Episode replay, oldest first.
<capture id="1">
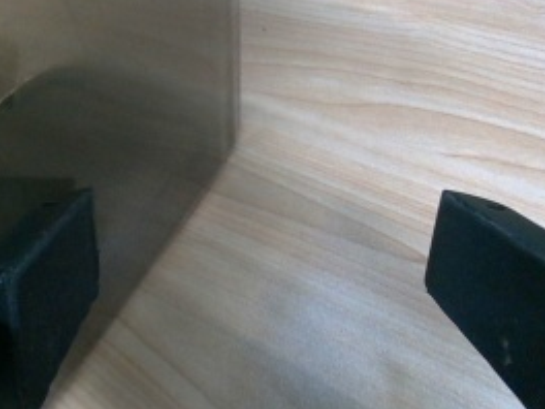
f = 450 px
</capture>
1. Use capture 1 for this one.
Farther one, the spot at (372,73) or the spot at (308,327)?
The spot at (372,73).
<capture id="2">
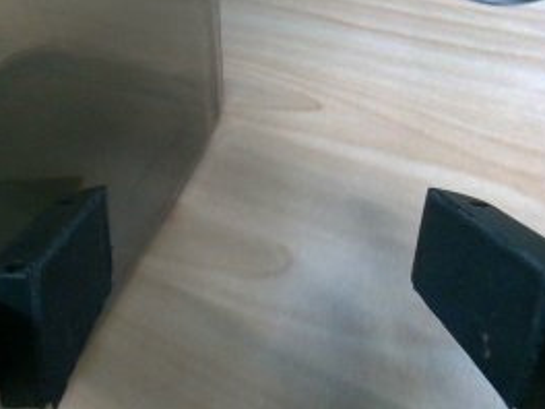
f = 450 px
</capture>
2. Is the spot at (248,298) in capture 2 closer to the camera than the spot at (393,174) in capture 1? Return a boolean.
True
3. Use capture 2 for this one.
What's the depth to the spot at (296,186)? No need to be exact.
6 in.
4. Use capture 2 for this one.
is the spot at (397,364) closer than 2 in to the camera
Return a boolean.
False
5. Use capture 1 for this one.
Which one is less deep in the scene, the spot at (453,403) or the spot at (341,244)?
The spot at (453,403).
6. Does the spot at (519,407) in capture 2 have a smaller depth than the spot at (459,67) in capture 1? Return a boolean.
True
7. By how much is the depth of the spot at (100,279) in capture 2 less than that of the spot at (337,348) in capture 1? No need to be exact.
2 in.
